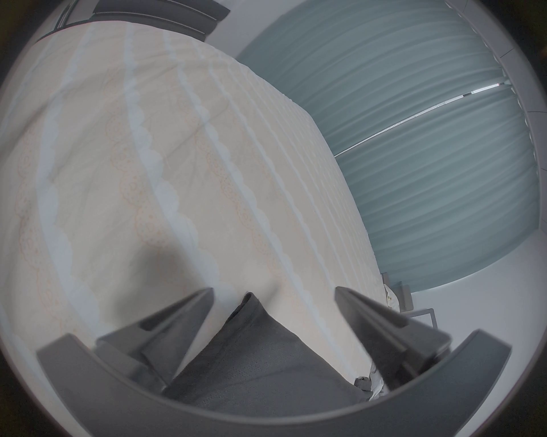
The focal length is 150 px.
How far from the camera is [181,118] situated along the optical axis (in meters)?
0.115

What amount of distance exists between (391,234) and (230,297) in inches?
59.93

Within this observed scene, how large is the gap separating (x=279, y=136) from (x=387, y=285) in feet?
5.167

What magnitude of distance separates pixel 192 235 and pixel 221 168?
0.073 metres

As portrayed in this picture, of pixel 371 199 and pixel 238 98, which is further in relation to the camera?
pixel 371 199

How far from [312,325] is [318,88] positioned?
1564mm

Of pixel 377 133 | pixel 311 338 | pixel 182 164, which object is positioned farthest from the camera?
pixel 377 133

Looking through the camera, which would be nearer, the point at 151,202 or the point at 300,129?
the point at 151,202

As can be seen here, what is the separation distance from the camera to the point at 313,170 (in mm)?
374

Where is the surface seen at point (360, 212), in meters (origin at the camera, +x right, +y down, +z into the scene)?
(0.787, -0.052, 1.207)

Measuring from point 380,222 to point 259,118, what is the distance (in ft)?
4.471

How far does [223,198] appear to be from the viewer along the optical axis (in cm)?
12.8

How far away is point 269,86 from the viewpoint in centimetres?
41.5

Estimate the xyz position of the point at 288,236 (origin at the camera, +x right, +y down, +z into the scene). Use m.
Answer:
(0.020, 0.022, 0.184)

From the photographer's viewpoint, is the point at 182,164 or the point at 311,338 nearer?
the point at 182,164

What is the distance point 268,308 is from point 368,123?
140.5 centimetres

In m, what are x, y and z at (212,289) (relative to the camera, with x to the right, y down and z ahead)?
(-0.041, 0.049, 0.092)

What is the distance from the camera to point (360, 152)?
3.425 feet

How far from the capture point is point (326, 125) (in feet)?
3.586

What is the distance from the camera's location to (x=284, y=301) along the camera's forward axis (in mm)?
142

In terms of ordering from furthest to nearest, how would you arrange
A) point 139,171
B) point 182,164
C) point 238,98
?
1. point 238,98
2. point 182,164
3. point 139,171

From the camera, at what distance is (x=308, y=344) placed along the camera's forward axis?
145 millimetres

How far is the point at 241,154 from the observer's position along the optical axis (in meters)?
0.168
